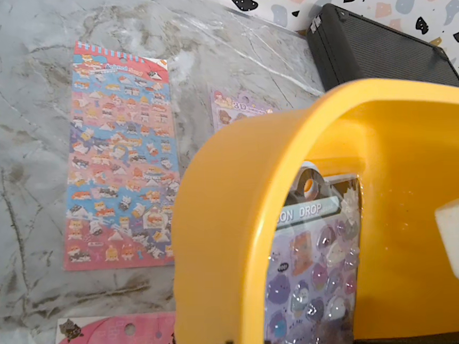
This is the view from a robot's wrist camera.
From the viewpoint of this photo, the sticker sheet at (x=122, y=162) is 31 centimetres away.
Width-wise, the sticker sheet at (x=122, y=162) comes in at 9 centimetres.
